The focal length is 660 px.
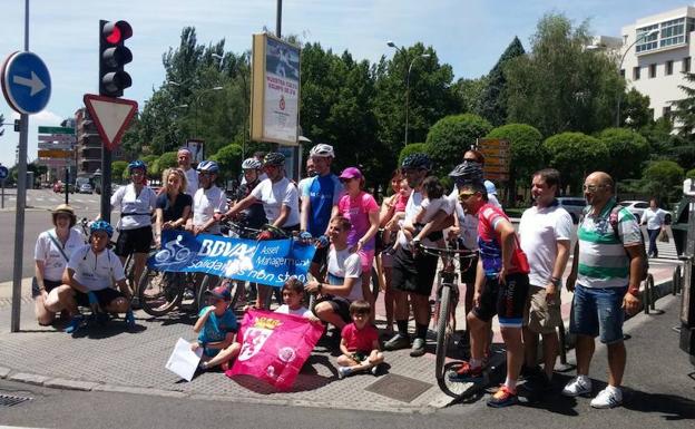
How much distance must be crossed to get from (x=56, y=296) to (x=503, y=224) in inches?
193

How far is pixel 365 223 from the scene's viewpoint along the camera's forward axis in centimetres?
675

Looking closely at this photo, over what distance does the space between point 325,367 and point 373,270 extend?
2.32 meters

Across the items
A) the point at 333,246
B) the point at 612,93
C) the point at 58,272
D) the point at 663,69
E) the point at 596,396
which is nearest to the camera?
the point at 596,396

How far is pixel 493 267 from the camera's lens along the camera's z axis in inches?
205

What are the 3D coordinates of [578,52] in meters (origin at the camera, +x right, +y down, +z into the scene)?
(16.84, -11.77, 48.03)

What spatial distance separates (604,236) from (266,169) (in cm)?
380

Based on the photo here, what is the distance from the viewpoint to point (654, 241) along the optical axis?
19.8 m

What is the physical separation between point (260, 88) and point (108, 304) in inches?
164

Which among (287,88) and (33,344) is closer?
(33,344)

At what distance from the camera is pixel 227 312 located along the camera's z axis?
20.5 ft

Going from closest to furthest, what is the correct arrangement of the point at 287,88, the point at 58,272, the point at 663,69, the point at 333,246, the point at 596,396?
the point at 596,396 → the point at 333,246 → the point at 58,272 → the point at 287,88 → the point at 663,69

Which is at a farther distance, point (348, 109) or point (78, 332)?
point (348, 109)

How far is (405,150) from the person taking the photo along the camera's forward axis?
42.0 meters

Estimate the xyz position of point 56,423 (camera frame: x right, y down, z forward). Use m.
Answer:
(-2.13, 1.53, 4.82)

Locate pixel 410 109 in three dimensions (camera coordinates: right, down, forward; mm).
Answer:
(5661, -9418, 59312)

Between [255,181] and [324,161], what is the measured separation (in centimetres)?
256

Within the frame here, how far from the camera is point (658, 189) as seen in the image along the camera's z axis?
4241 centimetres

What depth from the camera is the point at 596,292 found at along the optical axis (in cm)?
523

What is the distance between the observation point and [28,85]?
712cm

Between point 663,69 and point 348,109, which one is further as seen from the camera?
point 663,69

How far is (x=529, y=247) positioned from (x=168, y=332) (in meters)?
4.05

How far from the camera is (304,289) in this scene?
634 cm
